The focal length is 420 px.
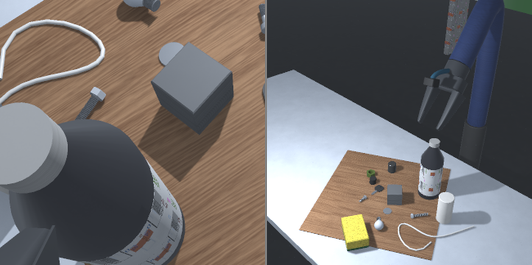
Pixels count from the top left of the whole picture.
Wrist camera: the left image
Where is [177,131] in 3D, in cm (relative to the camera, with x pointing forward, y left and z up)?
(34.6, -3.7, 0.1)

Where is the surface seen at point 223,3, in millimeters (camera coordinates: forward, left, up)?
(380, -83, 117)

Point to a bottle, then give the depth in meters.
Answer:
[81, 187], 0.168 meters

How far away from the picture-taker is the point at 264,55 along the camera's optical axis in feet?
1.152

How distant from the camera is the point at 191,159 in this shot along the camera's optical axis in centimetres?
33.4

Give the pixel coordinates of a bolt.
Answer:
(91, 103)

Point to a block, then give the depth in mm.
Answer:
[193, 87], 308 mm

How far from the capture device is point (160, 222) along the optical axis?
0.762 ft

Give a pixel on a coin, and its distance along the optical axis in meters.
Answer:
[169, 51], 0.373 meters

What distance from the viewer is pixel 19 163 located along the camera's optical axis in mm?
145

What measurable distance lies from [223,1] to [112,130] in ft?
0.771

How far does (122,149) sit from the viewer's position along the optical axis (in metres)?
0.191

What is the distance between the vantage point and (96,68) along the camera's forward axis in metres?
0.389

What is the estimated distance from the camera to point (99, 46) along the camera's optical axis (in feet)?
1.302

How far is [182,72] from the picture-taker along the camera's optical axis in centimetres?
31.5

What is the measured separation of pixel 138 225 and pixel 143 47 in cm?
22.3
